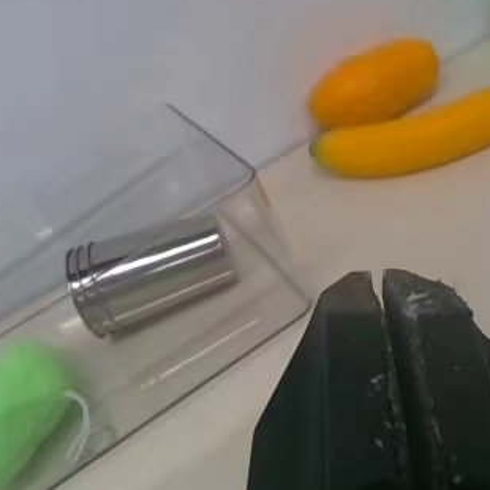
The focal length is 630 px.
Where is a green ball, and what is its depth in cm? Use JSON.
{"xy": [3, 413], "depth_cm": 30.9}
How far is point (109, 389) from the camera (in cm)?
35.2
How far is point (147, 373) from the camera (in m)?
0.355
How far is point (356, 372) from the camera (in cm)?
6.8
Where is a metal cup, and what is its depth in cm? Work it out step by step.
Location: (149, 275)
Edges: (71, 299), (228, 246)
Apparent span = √((228 - 71)² + (299 - 246)²) = 166 px
Actual span ≈ 9.6 cm
Depth = focal length × actual span / apparent span = 630 × 9.6 / 166 = 36.4 cm
